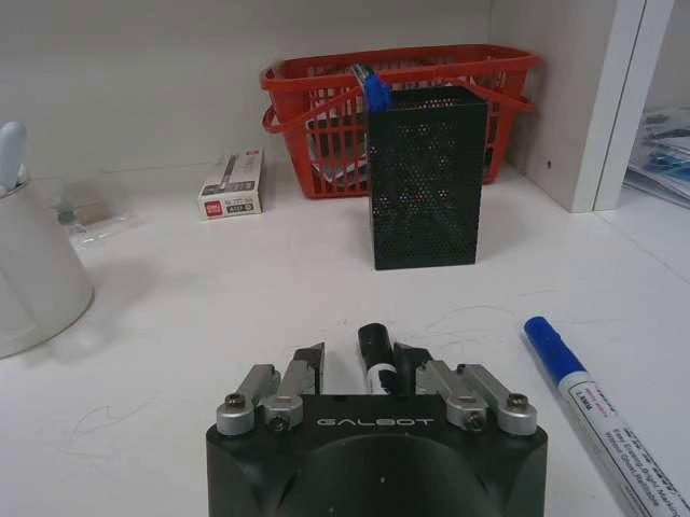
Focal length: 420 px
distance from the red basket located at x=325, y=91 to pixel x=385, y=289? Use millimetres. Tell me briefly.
approx 183 millimeters
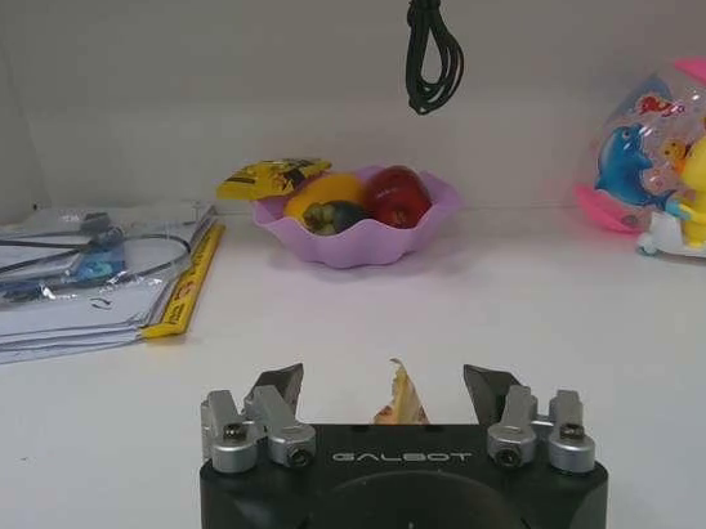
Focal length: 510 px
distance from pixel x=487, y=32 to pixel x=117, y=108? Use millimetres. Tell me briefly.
approx 453 millimeters
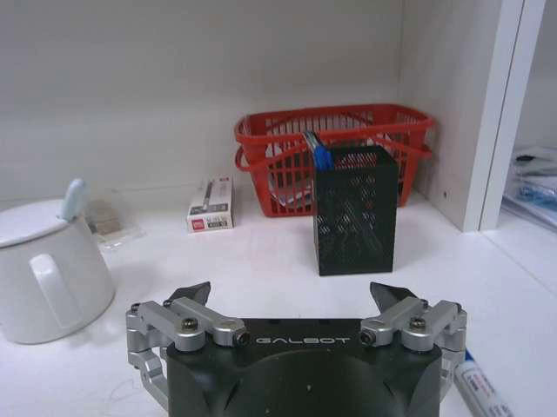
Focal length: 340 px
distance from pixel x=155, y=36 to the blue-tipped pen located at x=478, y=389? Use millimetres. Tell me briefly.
approx 565 millimeters
